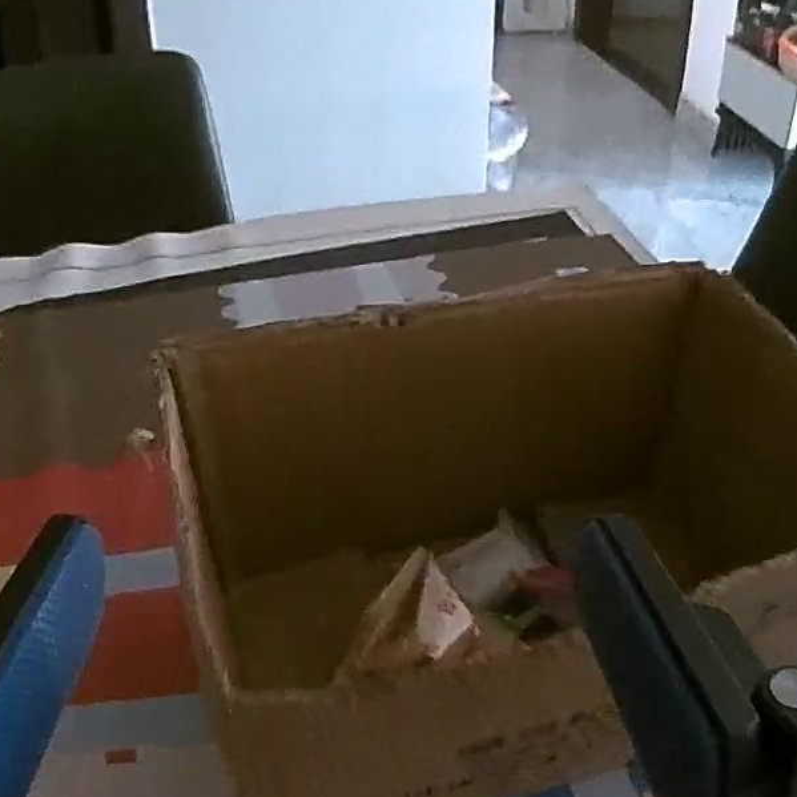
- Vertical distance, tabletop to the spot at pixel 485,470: 0.057 m.
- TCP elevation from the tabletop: 0.227 m.
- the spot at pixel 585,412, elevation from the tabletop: 0.082 m.
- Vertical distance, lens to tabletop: 0.332 m.
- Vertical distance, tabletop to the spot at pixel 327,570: 0.017 m.
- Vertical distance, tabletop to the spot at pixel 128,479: 0.000 m.
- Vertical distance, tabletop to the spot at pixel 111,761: 0.000 m.
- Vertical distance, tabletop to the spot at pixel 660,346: 0.113 m.
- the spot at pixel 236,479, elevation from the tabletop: 0.083 m.
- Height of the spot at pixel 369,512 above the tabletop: 0.046 m.
